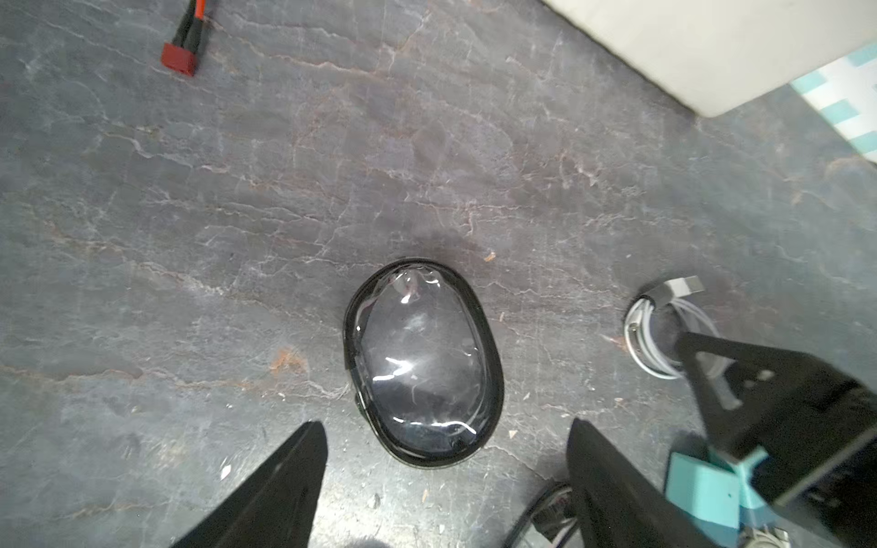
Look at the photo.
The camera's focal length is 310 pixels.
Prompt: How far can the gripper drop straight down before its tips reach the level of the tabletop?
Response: I'd estimate 0.101 m.

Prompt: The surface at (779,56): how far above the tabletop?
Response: It's 0.072 m up.

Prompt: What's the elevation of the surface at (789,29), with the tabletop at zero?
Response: It's 0.085 m up.

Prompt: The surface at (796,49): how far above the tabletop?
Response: Its height is 0.080 m.

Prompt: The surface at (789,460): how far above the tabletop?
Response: It's 0.094 m up.

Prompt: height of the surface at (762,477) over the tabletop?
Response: Its height is 0.086 m.

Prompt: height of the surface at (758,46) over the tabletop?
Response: It's 0.069 m up.

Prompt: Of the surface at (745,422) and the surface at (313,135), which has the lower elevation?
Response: It's the surface at (313,135).

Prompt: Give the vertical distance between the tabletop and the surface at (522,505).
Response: It's 0.000 m up.

